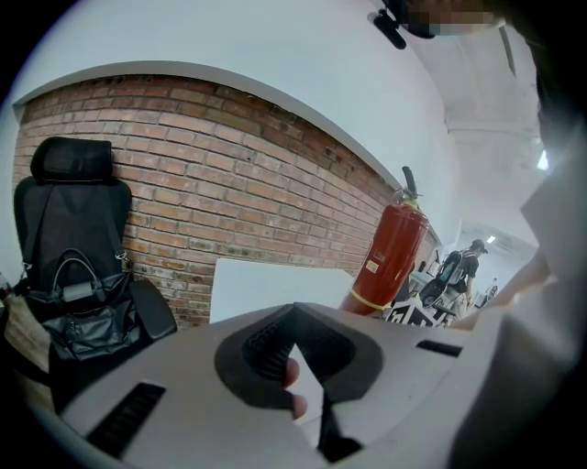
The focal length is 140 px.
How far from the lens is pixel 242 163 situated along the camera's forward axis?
0.507 m

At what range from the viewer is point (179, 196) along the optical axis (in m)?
0.446

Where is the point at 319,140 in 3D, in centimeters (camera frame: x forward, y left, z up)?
(59.4, -13.5, 46.5)

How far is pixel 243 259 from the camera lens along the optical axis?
640 mm

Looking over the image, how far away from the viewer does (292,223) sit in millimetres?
682

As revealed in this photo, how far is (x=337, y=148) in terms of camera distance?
25.27 inches

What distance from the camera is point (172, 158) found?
39.1 centimetres

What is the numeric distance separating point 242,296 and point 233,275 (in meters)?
0.120

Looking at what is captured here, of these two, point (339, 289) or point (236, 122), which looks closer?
point (236, 122)

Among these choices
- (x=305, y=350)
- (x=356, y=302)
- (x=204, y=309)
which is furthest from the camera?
(x=204, y=309)

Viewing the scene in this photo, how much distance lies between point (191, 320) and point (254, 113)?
3.616ft

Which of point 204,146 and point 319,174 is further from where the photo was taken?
point 319,174

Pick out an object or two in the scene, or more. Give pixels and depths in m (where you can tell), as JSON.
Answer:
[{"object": "bag", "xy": [74, 267]}, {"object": "brick wall", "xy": [230, 193], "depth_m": 0.527}, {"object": "extinguisher", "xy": [390, 261], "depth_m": 0.293}]

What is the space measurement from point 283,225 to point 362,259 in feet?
2.463

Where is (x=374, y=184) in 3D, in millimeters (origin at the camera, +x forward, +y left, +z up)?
(833, -564, 347)

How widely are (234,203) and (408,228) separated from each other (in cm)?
59.8

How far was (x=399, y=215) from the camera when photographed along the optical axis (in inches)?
11.34

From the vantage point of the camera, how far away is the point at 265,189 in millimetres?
578
